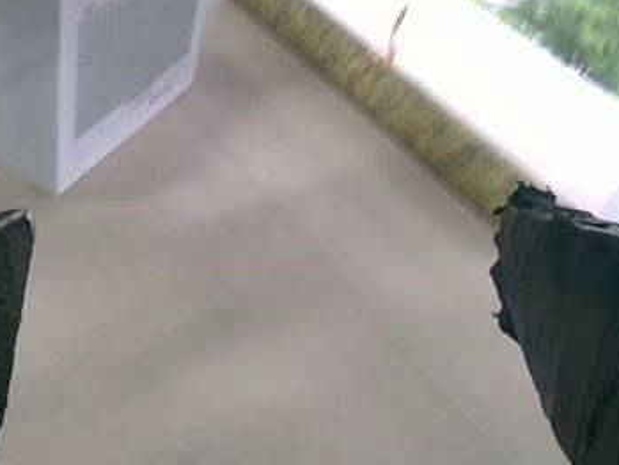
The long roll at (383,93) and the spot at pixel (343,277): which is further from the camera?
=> The long roll at (383,93)
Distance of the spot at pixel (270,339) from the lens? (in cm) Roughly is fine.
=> 36 cm
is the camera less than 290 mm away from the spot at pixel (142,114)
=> No
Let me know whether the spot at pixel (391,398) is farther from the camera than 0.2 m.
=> Yes
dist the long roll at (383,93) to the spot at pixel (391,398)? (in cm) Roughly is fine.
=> 24 cm
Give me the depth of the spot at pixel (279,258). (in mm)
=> 400 mm
